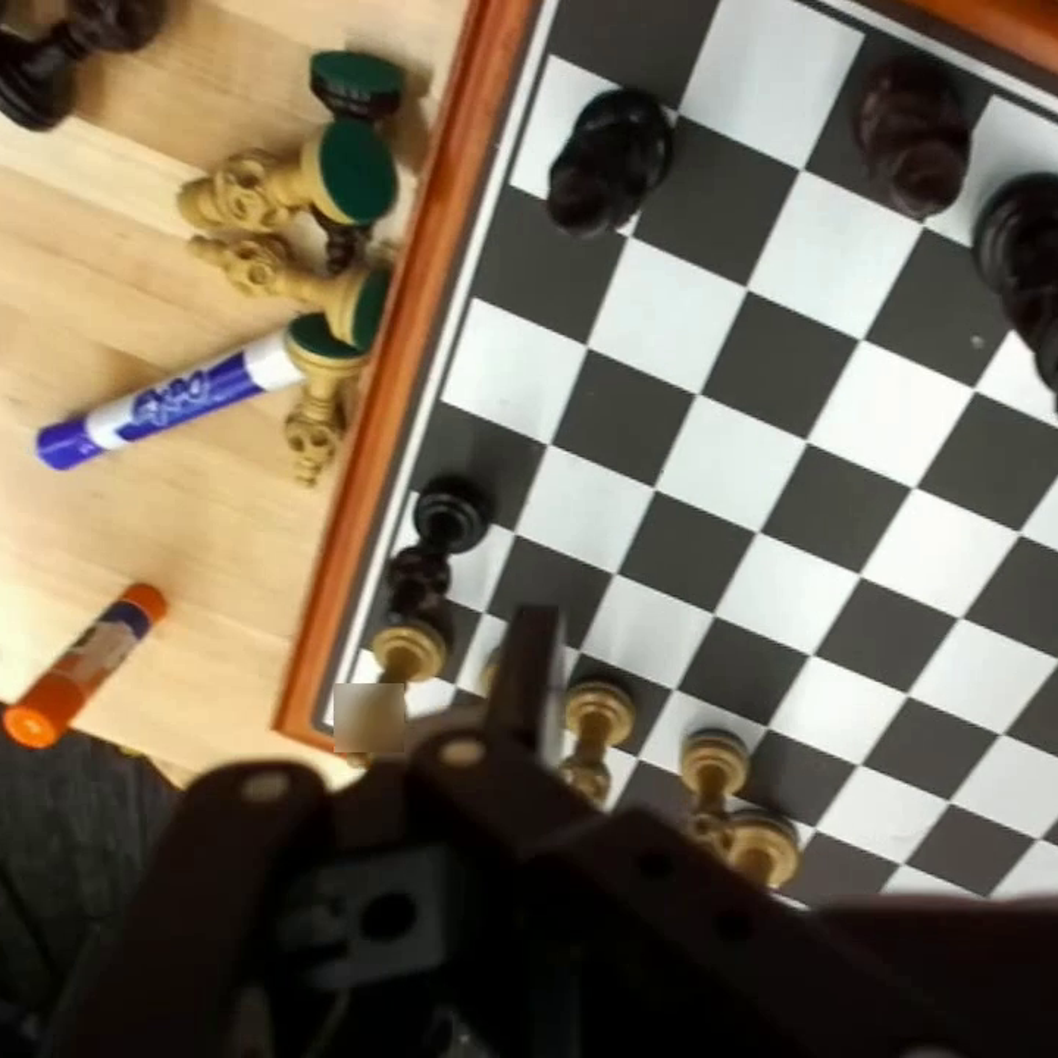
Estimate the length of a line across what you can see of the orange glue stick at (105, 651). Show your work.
Physical size: about 8.2 cm
Opposite edges: (15, 741), (162, 595)
Size in the image = sqrt((162 - 15)^2 + (741 - 595)^2) = 207 px
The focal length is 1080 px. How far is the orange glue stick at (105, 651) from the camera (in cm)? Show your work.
Distance = focal length * physical size / size in the image = 1080 * 8.2 / 207 = 42.8 cm
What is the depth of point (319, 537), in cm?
42.7
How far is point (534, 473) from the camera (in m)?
0.379
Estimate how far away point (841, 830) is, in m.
0.444
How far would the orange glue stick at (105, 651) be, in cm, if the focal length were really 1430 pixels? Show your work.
Distance = focal length * physical size / size in the image = 1430 * 8.2 / 207 = 56.6 cm
